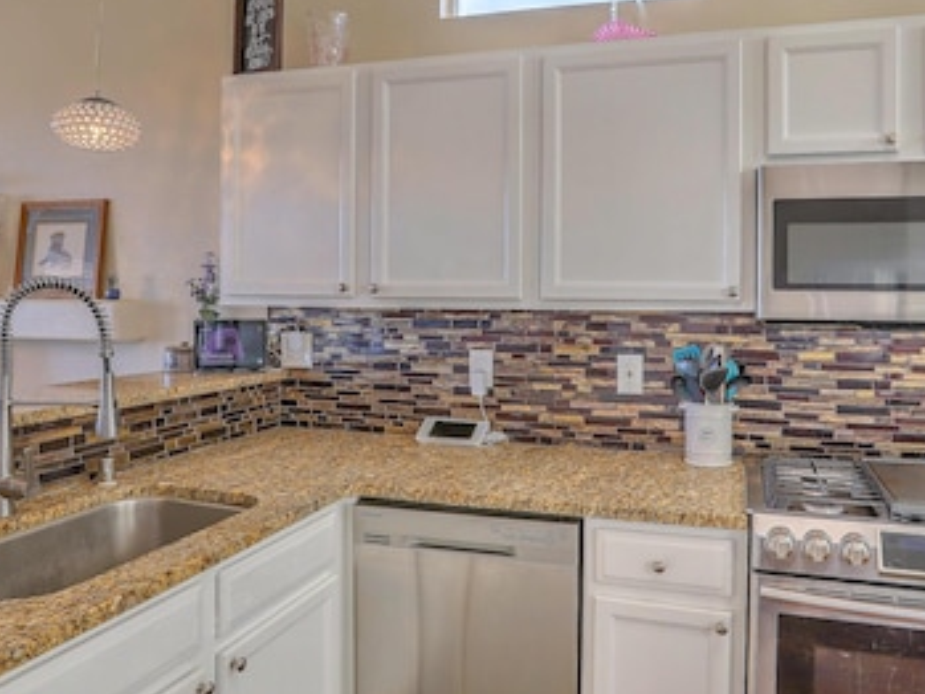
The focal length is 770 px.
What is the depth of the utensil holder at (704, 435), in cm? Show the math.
Opposite edges: (708, 402), (708, 468)
True span ≈ 19.5 cm
Span in pixels = 468 − 402 = 66 px
Distance from the camera = focal length × true span / span in pixels = 770 × 19.5 / 66 = 227.5 cm
